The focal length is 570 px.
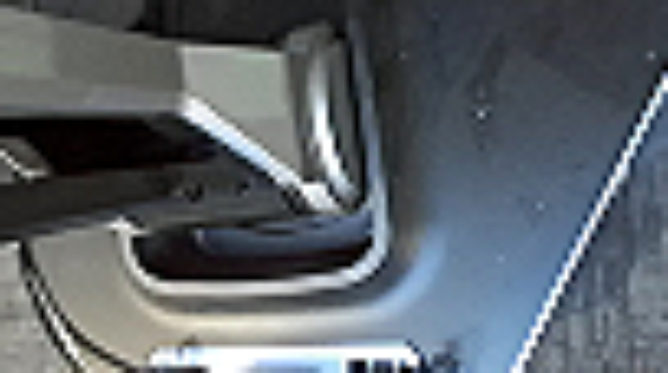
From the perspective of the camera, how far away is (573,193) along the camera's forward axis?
0.360 meters

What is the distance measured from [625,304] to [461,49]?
0.417 meters

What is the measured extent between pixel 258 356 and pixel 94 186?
0.255 m

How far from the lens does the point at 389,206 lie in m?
0.385

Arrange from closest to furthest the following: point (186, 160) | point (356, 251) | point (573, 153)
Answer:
point (186, 160), point (573, 153), point (356, 251)

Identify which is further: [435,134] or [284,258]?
[284,258]

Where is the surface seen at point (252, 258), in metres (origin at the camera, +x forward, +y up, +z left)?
(0.491, -0.060, 0.067)

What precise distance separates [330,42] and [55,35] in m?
0.191

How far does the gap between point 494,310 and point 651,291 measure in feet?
1.148

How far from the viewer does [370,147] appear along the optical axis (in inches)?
15.01

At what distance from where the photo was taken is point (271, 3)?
476mm

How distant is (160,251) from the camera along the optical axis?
0.482 m

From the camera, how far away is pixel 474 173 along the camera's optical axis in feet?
1.263

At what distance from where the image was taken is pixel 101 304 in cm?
50.9

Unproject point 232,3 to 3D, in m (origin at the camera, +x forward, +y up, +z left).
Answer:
(0.492, 0.155, 0.084)

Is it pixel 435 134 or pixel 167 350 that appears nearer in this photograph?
pixel 435 134

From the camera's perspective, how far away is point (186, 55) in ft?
0.882

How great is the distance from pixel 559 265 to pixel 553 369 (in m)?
0.369

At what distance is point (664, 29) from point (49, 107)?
341mm

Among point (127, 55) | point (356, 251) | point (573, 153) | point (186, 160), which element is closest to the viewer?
point (127, 55)

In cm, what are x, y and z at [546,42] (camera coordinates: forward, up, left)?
(36.7, 9.6, -14.2)

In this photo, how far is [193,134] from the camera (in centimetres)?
29.3

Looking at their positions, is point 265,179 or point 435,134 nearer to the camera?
point 265,179
